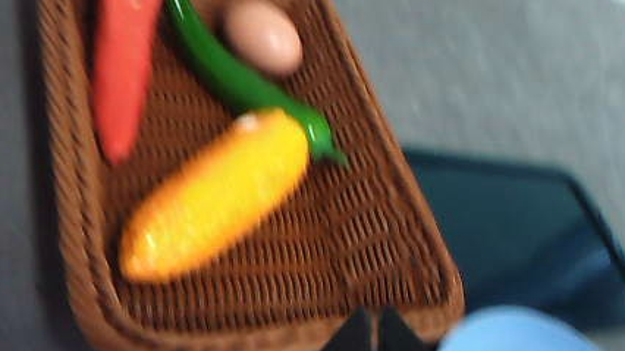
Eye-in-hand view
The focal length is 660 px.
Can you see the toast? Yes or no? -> No
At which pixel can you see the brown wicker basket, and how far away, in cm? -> [379, 251], 38.7 cm
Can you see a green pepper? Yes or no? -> Yes
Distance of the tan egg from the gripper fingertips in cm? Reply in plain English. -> From the end effector fingertips to the tan egg it is 34.8 cm.
